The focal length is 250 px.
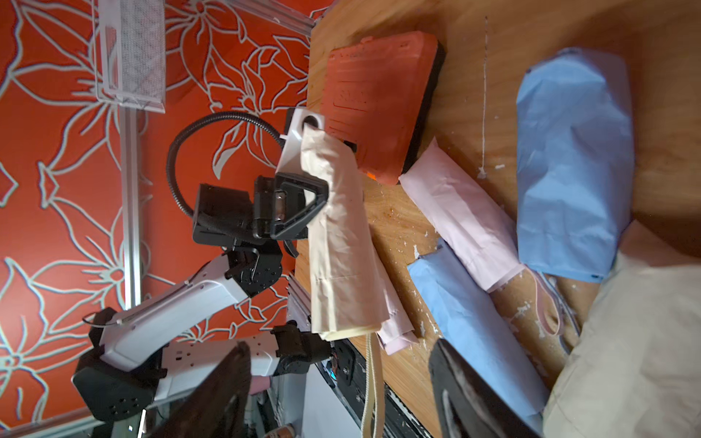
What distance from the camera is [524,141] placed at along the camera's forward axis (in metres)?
0.213

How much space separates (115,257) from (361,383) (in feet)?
2.108

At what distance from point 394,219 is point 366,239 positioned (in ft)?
0.709

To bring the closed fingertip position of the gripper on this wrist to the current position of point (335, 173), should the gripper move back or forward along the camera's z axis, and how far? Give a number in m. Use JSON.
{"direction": "forward", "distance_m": 0.124}

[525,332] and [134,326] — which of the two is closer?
[525,332]

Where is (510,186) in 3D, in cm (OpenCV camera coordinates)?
(18.2, -2.7, 26.5)

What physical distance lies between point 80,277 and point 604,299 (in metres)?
0.897

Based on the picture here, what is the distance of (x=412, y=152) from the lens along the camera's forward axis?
38.3 centimetres

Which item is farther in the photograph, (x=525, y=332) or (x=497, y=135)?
(x=497, y=135)

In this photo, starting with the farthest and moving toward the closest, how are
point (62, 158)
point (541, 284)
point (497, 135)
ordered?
point (62, 158) → point (497, 135) → point (541, 284)

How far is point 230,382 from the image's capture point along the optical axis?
0.253 ft

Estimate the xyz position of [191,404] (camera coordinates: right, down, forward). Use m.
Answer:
(-0.040, 0.047, 0.065)

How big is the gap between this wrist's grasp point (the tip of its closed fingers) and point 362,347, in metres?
0.443

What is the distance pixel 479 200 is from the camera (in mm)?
264

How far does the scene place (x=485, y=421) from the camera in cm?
6.7

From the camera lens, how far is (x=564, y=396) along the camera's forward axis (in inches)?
7.28

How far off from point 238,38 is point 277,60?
11.0 cm

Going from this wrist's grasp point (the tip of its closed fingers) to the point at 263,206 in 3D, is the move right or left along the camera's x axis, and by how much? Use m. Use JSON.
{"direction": "left", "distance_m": 0.088}

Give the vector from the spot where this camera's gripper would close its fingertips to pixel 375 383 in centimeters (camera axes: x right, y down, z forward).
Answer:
(2.1, 5.7, 7.1)

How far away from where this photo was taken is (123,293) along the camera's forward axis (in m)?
0.621

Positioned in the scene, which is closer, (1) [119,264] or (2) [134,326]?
(2) [134,326]

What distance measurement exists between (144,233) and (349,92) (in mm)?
601

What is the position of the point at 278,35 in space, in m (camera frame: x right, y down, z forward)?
(-0.187, -0.480, 0.708)

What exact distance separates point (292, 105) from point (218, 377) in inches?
31.03

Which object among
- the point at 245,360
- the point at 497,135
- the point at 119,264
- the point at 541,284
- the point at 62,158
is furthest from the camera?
the point at 119,264

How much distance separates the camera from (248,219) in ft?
1.045

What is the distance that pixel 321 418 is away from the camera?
0.636 meters
